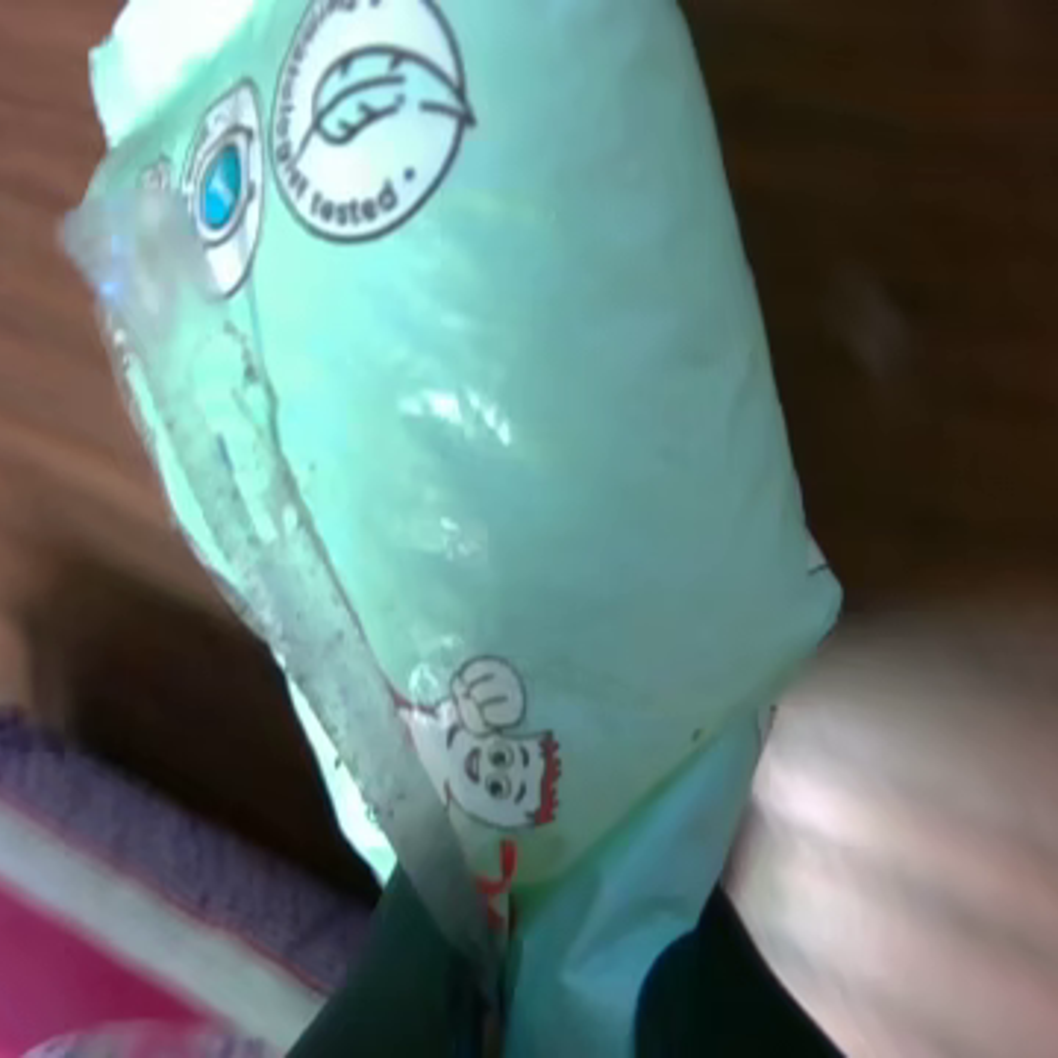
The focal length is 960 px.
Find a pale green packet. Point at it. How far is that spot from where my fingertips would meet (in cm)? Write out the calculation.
Where the fingertips would meet: pixel (524, 875), depth ≈ 9.5 cm
Pale green packet: pixel (459, 354), depth ≈ 6.6 cm
Ahead = object depth - fingertip depth = 6.6 - 9.5 = -2.9 cm
Right of the fingertips ≈ -0.4 cm
Down from the fingertips ≈ -4.7 cm
Straight-line distance = √(ahead² + right² + down²) = √((-2.9)² + (-0.4)² + (-4.7)²) = 5.5 cm
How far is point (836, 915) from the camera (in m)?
0.112
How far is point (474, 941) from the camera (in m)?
0.067
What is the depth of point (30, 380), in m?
0.131
